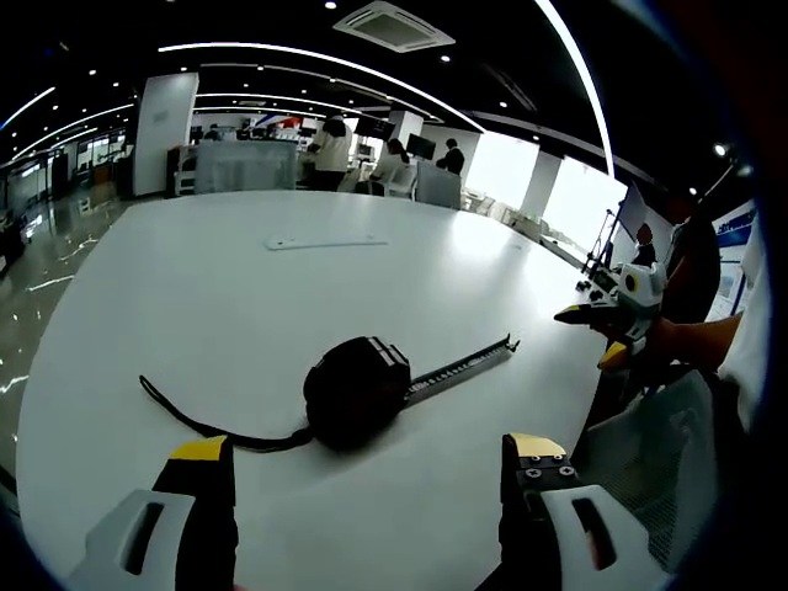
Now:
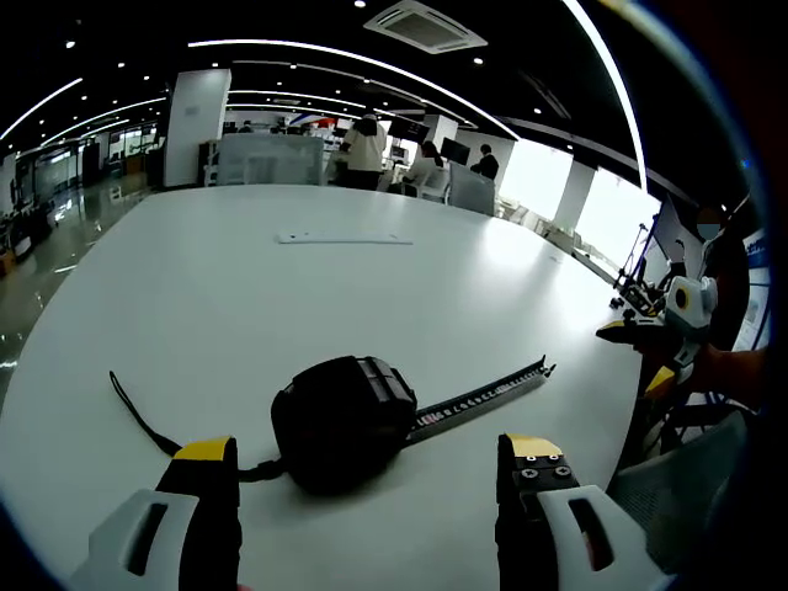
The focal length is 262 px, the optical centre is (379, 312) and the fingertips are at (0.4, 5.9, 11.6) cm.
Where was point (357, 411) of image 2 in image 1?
[373, 373]
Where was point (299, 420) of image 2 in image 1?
[331, 386]
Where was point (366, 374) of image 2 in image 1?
[376, 348]
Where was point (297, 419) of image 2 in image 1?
[329, 386]
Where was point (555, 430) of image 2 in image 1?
[524, 394]
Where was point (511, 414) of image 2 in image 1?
[484, 382]
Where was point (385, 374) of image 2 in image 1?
[388, 348]
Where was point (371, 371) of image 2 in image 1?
[378, 345]
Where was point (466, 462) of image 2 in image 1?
[449, 421]
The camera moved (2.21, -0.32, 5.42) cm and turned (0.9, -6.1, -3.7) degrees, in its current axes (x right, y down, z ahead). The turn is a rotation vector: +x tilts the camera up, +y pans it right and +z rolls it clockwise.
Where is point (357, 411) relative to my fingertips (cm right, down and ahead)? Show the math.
In image 1: (373, 373)
Lens distortion: small
With the camera's turn undone = (373, 373) rotated by (-0.9, 6.1, 3.7) degrees = (397, 378)
Parallax in x = 397 - 357 = 40 px
Pixels from centre = 397 - 379 = 18 px
Depth = (focal length * move right - pixels from centre * move ahead) / parallax = (262 * 2.21 - 18 * 5.42) / 40 = (579.02 - 97.56) / 40 = 481.46 / 40 = 12.0 cm
Right of the camera: about -1.1 cm
Down from the camera: about 4.8 cm
From the fingertips = (right, down, depth) - fingertips = (-1.1, 4.8, 12.0) - (0.4, 5.9, 11.6) = (-1.5, -1.1, 0.4) cm
Between the fingers? maybe
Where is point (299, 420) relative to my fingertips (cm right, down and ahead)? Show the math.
In image 1: (331, 386)
Lens distortion: small
With the camera's turn undone = (331, 386) rotated by (-0.9, 6.1, 3.7) degrees = (354, 387)
Parallax in x = 354 - 299 = 55 px
Pixels from centre = 354 - 379 = -25 px
Depth = (focal length * move right - pixels from centre * move ahead) / parallax = (262 * 2.21 - (-25) * 5.42) / 55 = (579.02 - (-135.5)) / 55 = 714.52 / 55 = 13.0 cm
Right of the camera: about -4.4 cm
Down from the camera: about 5.9 cm
From the fingertips = (right, down, depth) - fingertips = (-4.4, 5.9, 13.0) - (0.4, 5.9, 11.6) = (-4.8, 0.0, 1.4) cm
Between the fingers? maybe
